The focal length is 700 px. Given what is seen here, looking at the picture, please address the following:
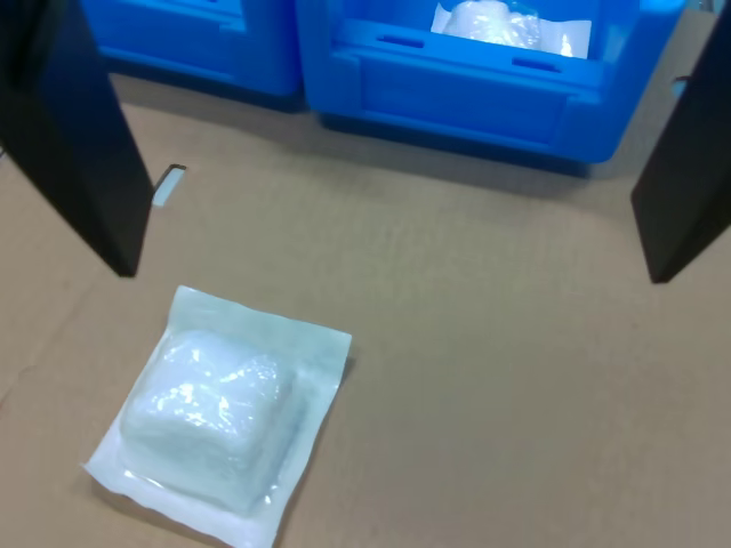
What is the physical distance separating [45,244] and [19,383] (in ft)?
0.225

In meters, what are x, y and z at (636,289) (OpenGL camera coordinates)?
(0.116, -0.007, -0.309)

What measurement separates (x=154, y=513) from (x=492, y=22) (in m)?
0.273

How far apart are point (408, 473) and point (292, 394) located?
1.96 inches

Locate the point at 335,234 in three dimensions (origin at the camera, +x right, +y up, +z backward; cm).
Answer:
(-1.5, 1.7, -32.0)

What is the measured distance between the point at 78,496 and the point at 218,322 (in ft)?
0.251

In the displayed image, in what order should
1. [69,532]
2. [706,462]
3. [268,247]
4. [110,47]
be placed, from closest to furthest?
1. [69,532]
2. [706,462]
3. [268,247]
4. [110,47]

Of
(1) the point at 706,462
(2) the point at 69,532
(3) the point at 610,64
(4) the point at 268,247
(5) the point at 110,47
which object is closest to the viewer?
(2) the point at 69,532

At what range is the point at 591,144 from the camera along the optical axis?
32.5cm

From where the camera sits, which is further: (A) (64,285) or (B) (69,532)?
(A) (64,285)

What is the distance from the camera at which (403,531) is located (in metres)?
0.240

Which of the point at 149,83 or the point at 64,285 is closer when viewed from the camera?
the point at 64,285

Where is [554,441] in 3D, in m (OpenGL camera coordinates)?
(0.069, -0.063, -0.263)

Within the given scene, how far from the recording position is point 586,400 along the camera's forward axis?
0.899 ft

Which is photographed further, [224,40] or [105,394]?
[224,40]

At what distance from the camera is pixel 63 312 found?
0.288 metres

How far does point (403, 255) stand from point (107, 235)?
0.705ft

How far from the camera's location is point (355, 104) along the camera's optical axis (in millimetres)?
339

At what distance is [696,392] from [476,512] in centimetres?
10.3

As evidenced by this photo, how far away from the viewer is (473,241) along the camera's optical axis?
1.054ft

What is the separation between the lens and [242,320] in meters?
0.272

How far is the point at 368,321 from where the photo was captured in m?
0.292

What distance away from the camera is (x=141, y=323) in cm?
28.6
